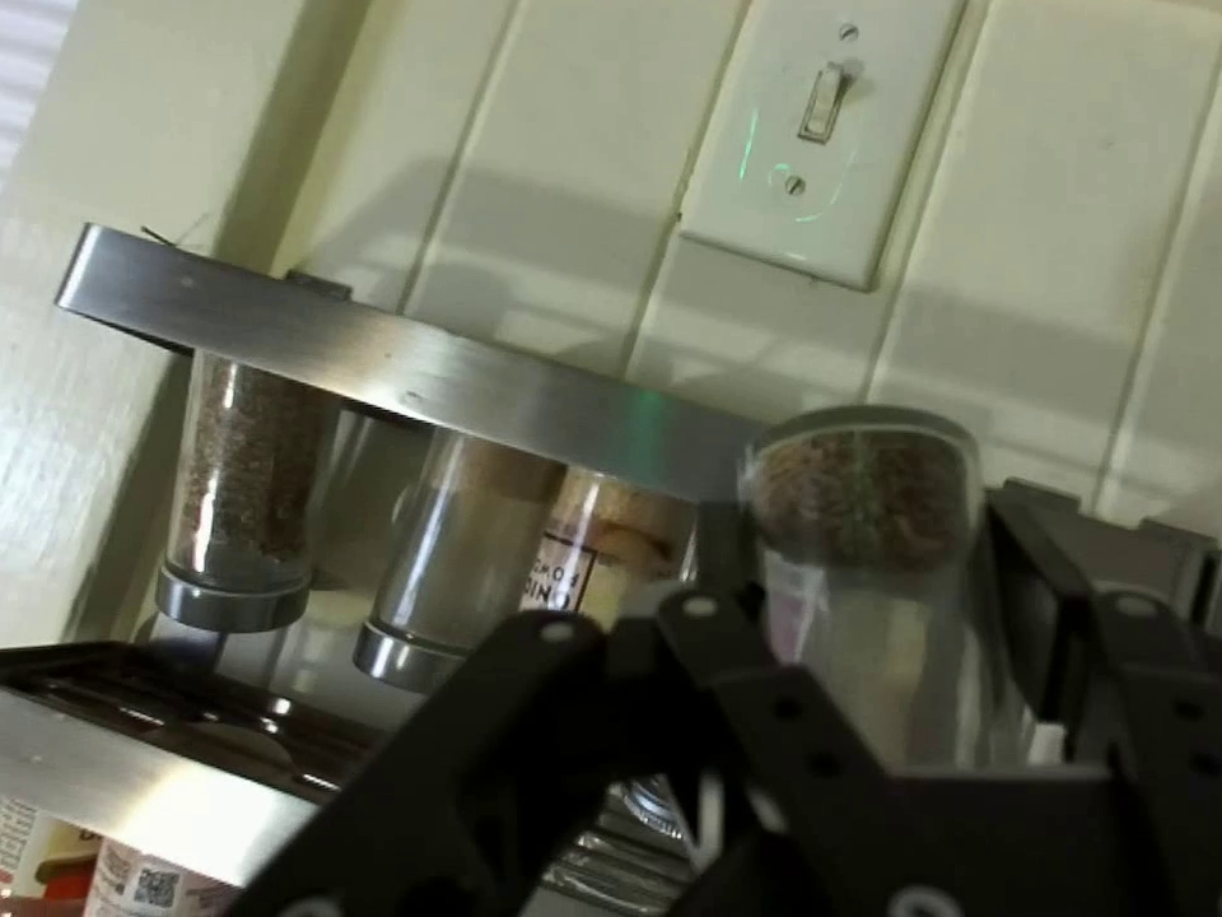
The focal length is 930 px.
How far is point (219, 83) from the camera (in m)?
0.328
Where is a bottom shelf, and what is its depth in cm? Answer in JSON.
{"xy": [87, 764], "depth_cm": 23.7}
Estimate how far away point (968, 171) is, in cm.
32.4
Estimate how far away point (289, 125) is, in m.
0.334
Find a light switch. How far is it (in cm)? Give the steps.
Position in the image: (821, 142)
Edge pixels: (723, 85), (915, 148)
Size in pixels = √((915 - 723)² + (148 - 85)²) = 202 px
Physical size ≈ 7.2 cm
Distance = focal length × physical size / size in pixels = 930 × 7.2 / 202 = 33.1 cm
